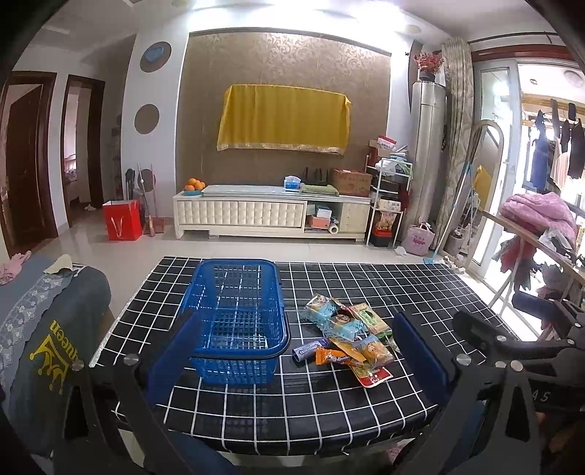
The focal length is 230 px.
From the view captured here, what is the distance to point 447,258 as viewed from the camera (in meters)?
1.742

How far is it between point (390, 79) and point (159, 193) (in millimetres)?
2559

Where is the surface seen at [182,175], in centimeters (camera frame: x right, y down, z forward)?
(-108.3, -66.6, 186.4)

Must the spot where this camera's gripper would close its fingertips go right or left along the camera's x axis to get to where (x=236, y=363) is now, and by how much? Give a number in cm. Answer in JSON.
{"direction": "left", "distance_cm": 8.6}

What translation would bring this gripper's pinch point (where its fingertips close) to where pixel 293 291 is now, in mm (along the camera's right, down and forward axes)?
(-8, 90, 464)

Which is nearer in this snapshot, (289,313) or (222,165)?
(289,313)

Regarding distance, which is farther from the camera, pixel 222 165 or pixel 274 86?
pixel 222 165

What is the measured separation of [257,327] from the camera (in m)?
0.462

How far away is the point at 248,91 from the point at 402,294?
73.47 inches

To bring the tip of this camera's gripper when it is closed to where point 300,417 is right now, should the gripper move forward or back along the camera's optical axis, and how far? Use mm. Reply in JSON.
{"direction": "forward", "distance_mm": 149}

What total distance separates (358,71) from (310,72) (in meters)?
0.479

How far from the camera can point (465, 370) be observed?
0.055 m

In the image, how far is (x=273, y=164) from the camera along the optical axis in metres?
1.913

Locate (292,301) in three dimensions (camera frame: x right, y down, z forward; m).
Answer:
(-0.010, 0.143, 0.559)

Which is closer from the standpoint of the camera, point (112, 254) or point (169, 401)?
point (169, 401)

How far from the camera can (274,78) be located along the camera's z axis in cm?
156.8

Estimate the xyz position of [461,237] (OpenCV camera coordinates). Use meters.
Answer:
(1.796, -0.082, 1.948)

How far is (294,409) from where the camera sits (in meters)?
0.293

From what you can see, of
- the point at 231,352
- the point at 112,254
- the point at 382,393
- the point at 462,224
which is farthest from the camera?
the point at 462,224

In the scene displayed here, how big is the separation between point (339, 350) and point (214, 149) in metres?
1.947

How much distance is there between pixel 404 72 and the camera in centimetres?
159.9

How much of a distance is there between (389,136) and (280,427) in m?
2.340

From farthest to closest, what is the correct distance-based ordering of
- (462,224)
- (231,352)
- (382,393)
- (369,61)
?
(462,224)
(369,61)
(382,393)
(231,352)

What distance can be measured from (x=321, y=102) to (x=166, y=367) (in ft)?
6.769

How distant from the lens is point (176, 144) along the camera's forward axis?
172.7cm

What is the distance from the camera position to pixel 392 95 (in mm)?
1720

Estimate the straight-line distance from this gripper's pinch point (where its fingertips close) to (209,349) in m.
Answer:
0.198
